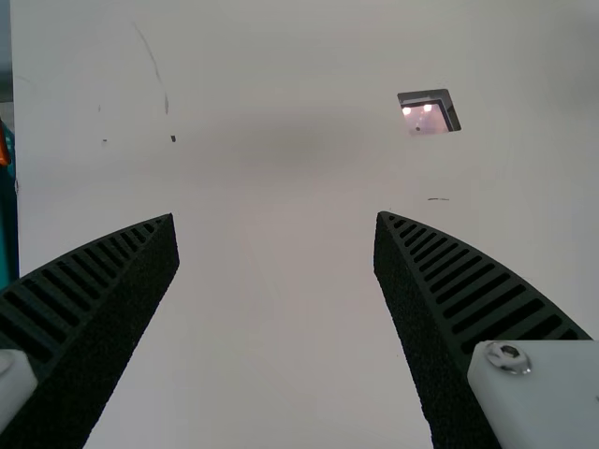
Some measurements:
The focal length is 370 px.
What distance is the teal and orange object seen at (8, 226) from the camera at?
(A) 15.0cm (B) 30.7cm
(B) 30.7cm
